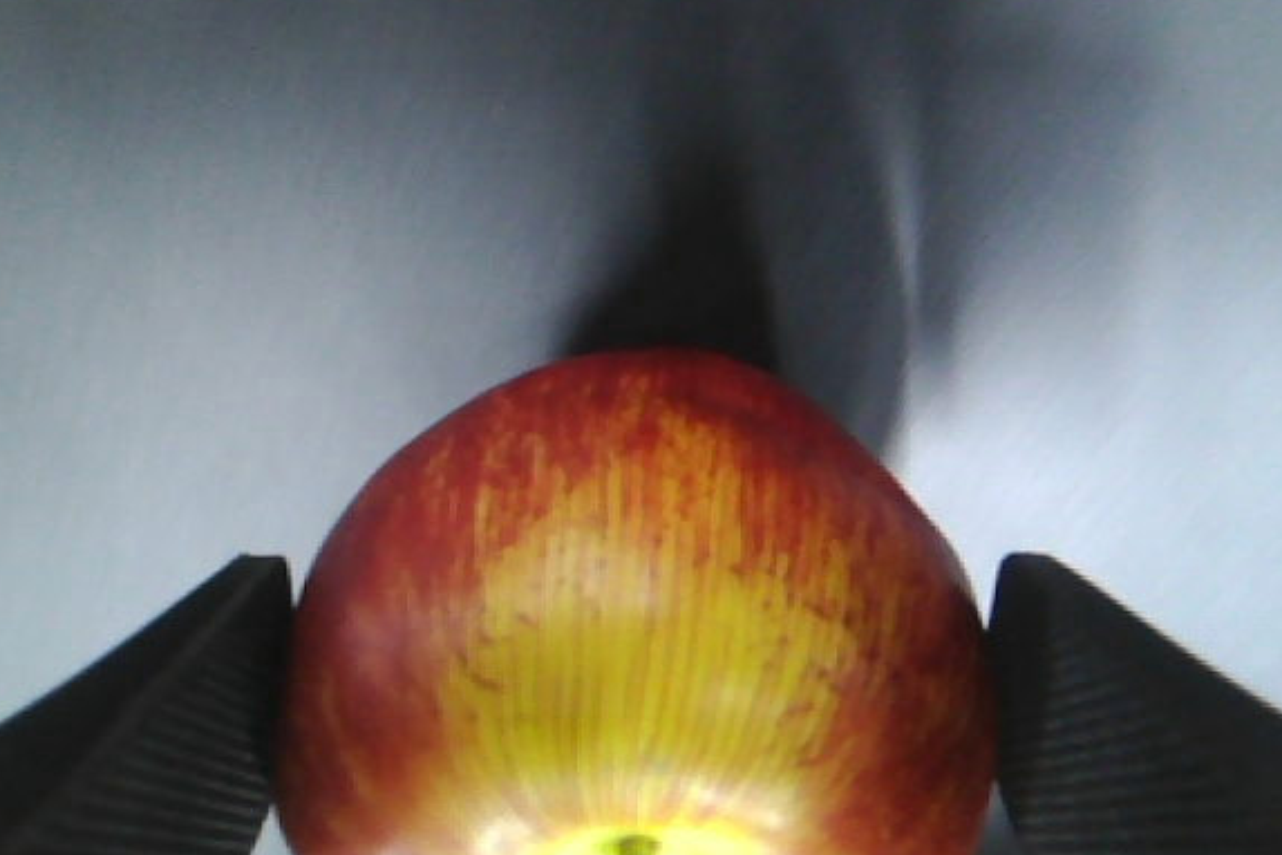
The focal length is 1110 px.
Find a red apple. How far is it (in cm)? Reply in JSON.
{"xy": [636, 659], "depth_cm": 9.3}
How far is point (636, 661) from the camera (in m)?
0.093
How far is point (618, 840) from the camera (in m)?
0.097
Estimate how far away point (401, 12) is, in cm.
14.8
